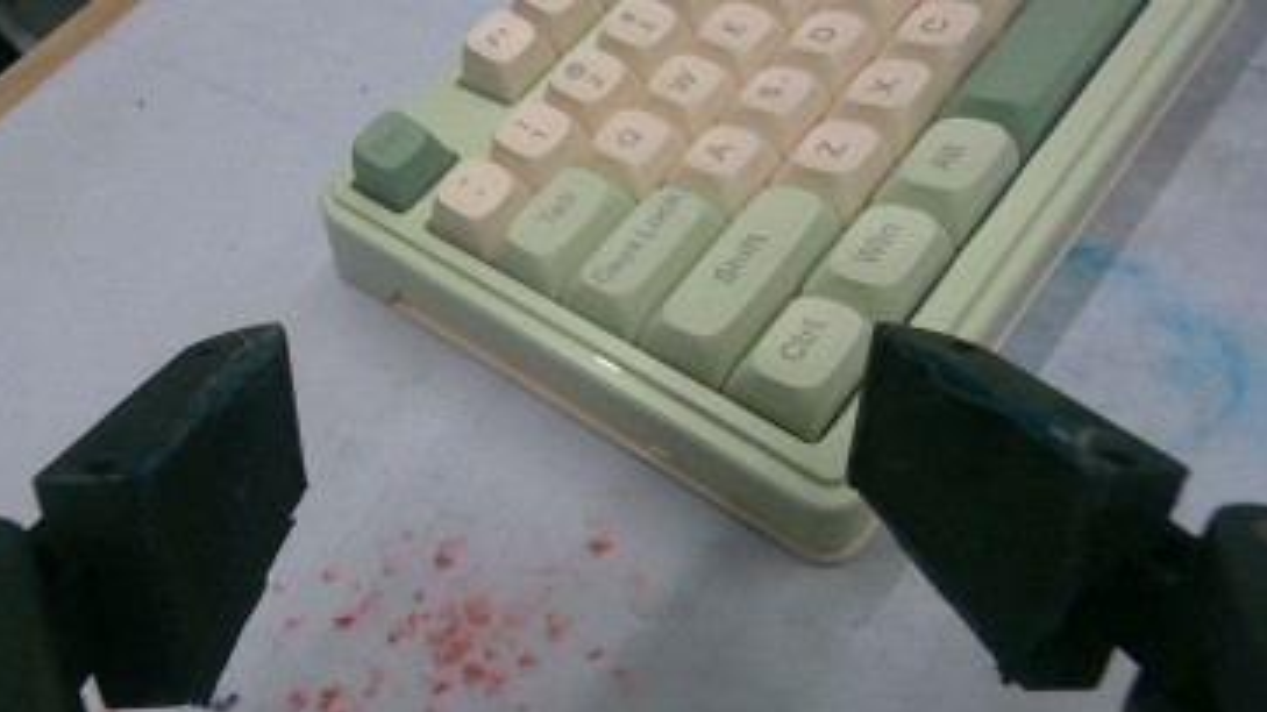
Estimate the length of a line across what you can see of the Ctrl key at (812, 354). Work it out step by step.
True span ≈ 2.2 cm
Opposite edges: (767, 418), (846, 307)
Span in pixels = √((846 - 767)² + (418 - 307)²) = 136 px
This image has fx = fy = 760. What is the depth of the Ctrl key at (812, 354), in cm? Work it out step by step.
Distance = focal length × true span / span in pixels = 760 × 2.2 / 136 = 12.3 cm
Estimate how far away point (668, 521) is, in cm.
14.7
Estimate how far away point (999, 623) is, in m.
0.08
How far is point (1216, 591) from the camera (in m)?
0.06
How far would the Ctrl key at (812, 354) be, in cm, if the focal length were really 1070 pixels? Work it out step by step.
Distance = focal length × true span / span in pixels = 1070 × 2.2 / 136 = 17.3 cm
